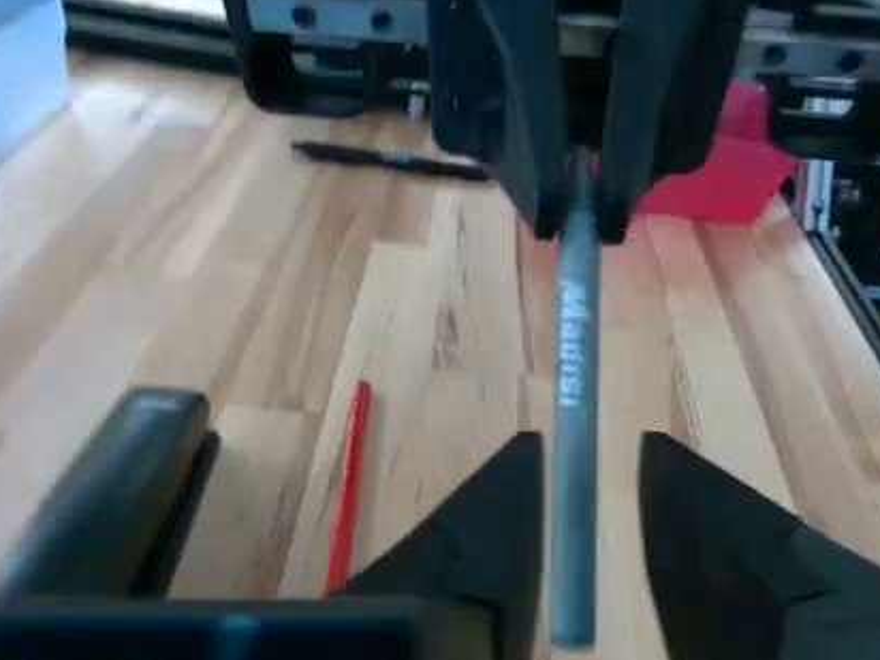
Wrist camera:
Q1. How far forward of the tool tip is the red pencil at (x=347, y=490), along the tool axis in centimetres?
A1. around 15 centimeters

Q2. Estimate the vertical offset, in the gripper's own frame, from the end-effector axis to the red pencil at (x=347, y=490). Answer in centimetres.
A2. 10 centimeters down

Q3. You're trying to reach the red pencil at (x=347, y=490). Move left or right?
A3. left

